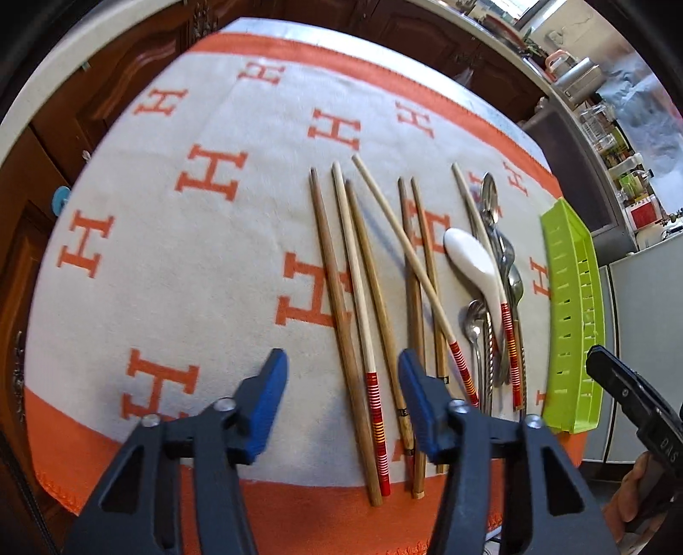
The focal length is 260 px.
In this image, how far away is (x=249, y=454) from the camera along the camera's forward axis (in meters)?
0.063

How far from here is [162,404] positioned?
0.114 meters

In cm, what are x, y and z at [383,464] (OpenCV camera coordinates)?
(2.8, 11.1, 13.9)

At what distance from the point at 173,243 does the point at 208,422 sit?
117mm

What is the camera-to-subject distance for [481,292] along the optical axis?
0.191 meters

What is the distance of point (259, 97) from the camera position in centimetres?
18.5

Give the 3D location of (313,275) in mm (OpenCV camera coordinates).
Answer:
(-16, -9, 161)

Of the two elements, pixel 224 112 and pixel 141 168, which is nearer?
pixel 141 168

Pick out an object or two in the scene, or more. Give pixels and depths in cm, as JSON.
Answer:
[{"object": "chopsticks", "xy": [358, 308], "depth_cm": 16.3}]

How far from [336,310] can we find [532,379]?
220 mm

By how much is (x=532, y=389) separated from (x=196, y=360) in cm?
29.7

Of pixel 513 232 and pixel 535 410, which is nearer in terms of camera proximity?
pixel 535 410

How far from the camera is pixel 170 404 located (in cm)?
11.6

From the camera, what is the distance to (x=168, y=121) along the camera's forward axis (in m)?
0.153

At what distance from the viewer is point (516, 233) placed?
0.248 metres

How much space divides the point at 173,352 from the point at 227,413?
0.257 feet

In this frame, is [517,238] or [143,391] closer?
[143,391]

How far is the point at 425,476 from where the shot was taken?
0.489 ft
